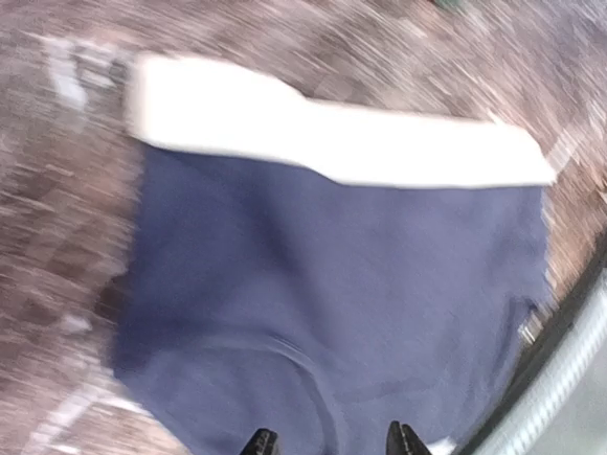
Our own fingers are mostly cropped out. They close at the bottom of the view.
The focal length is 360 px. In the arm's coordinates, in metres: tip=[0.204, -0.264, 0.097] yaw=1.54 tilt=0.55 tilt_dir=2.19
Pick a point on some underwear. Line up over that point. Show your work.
Underwear: pixel (335, 303)
Going straight down, the gripper lands at: (259, 352)
Error right in the picture ≈ 0.040 m
Error up in the picture ≈ 0.020 m
Picture right, in the arm's axes = (cos(yaw), sin(yaw)) = (cos(1.54), sin(1.54)) = (0.031, 1.000)
Picture up, in the arm's axes = (-sin(yaw), cos(yaw)) = (-1.000, 0.031)
Move = error right × picture right + error up × picture up = 0.040 × (0.031, 1.000) + 0.020 × (-1.000, 0.031) = (-0.019, 0.041) m
New position = tip + move = (0.204, -0.264) + (-0.019, 0.041) = (0.185, -0.223) m
Length of the move = √((-0.019)² + 0.041²) = 0.045 m
Lined up before moving (within 0.02 m)? 0.045 ≥ 0.02, so no
